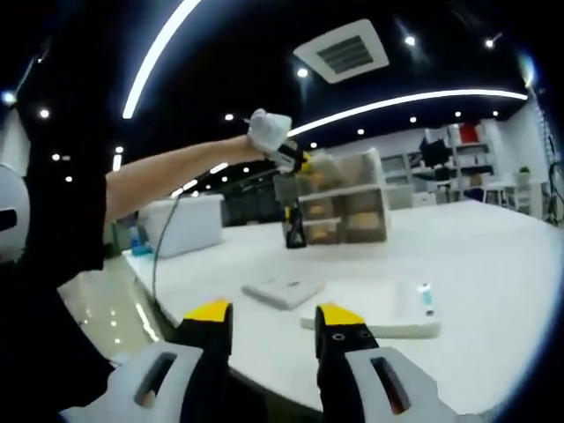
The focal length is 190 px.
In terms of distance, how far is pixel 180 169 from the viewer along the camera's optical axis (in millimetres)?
311

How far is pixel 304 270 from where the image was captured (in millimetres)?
356

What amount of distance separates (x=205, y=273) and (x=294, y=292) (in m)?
0.284

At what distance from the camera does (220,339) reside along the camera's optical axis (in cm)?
6.7

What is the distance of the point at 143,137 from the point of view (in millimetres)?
2933

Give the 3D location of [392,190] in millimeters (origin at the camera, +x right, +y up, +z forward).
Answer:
(1302, 310, 1808)

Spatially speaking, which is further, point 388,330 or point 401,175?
point 401,175

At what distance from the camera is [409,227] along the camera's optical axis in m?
0.494

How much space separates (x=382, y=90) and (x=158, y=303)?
4041 mm

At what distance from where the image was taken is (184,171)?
1.042ft

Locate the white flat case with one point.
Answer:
[374, 308]

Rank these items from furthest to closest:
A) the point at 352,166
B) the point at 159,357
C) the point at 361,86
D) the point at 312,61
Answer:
the point at 361,86, the point at 312,61, the point at 352,166, the point at 159,357

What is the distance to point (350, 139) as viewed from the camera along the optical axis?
4.823m

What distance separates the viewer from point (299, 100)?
9.780 ft

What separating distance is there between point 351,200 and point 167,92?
3074 mm

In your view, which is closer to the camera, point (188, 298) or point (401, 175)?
point (188, 298)

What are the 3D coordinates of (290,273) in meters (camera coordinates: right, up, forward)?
(0.026, -0.108, 0.354)

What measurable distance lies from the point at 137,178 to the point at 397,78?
3761 mm
